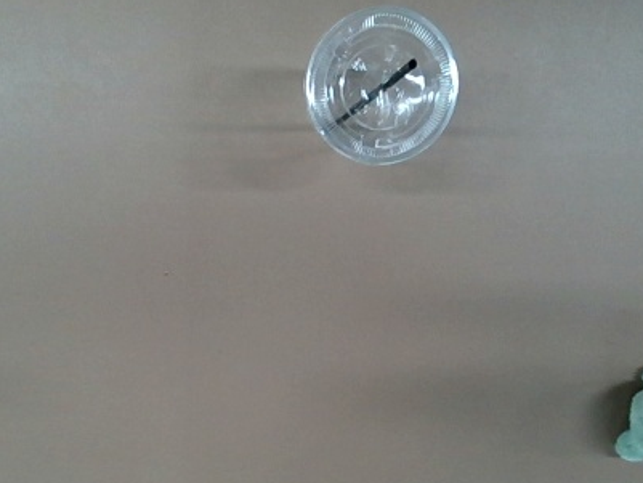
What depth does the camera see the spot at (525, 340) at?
598 millimeters
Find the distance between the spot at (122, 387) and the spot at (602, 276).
460 millimeters
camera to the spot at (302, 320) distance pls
577 millimeters
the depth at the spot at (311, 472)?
598 millimeters
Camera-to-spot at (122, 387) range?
570 millimeters
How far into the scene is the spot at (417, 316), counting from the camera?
586 millimeters
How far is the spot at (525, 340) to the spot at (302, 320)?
211 millimeters
